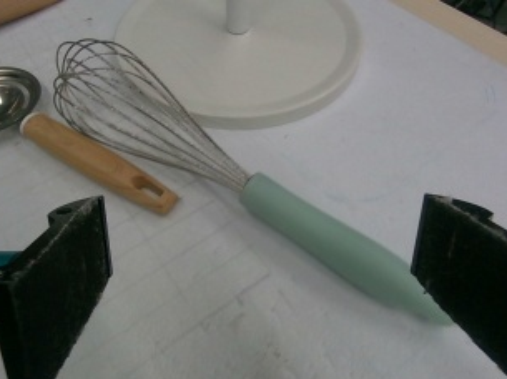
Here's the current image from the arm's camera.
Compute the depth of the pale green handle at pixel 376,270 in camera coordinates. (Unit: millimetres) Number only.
183
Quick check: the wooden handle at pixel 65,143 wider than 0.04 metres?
no
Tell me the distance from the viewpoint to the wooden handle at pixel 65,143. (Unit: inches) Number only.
9.2
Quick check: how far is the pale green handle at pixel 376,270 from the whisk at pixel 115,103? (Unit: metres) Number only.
0.215
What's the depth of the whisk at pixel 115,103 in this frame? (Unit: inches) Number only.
10.9
